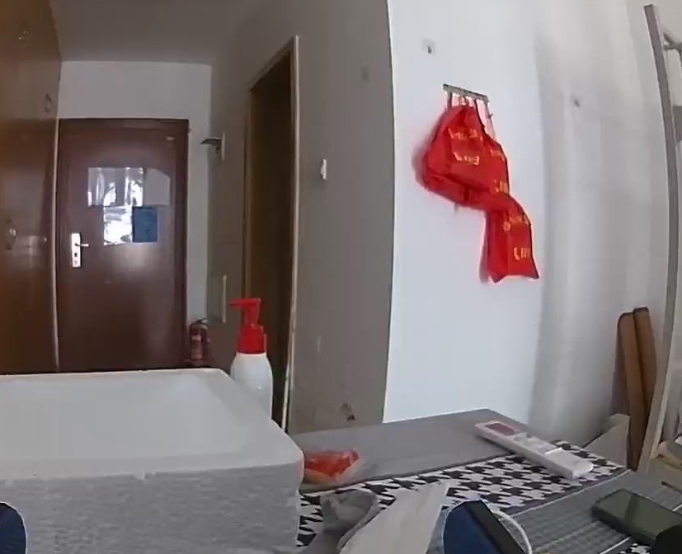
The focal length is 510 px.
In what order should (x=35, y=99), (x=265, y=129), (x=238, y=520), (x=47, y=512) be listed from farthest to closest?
(x=265, y=129) > (x=35, y=99) > (x=238, y=520) > (x=47, y=512)

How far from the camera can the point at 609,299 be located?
2.146 m

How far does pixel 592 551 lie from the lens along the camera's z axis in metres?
0.380

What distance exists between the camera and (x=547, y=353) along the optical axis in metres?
1.958

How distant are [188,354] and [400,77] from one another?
2.916 metres

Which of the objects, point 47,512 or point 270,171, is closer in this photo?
point 47,512

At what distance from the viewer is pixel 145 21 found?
291.6 centimetres

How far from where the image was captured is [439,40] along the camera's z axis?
1.643 m

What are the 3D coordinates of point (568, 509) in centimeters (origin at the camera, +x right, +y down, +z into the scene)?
(25.6, 23.1, 46.5)

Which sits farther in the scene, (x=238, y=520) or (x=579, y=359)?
(x=579, y=359)

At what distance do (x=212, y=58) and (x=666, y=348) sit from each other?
3.626 m

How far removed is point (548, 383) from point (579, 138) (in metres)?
1.044

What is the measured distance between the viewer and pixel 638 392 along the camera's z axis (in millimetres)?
2181

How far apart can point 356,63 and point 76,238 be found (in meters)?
2.670

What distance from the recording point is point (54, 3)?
2405 mm

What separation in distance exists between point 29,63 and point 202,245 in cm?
213.8

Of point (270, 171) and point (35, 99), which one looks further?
point (270, 171)

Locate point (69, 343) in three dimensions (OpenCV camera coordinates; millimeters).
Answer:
(-2037, 466, 3426)

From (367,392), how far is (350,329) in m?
0.250

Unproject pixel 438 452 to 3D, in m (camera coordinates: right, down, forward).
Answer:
(0.132, 0.219, 0.622)

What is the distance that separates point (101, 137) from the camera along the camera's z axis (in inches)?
137.35

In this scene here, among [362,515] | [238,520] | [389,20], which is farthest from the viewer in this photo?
[389,20]

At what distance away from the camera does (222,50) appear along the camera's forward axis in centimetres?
351.9
